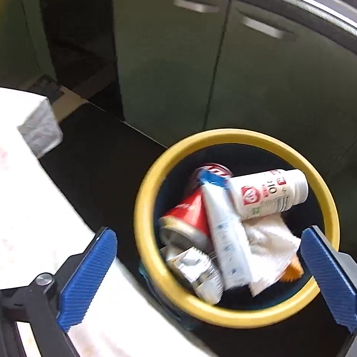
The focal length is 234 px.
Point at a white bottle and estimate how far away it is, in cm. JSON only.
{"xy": [267, 194], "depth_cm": 22.6}
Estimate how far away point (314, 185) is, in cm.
28.0
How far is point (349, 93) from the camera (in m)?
0.42
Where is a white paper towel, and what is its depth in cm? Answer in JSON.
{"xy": [271, 251], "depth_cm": 21.4}
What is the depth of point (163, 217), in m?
0.23
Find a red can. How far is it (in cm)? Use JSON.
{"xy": [187, 217], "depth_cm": 23.1}
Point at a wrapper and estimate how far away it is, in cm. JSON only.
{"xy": [227, 239], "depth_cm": 20.9}
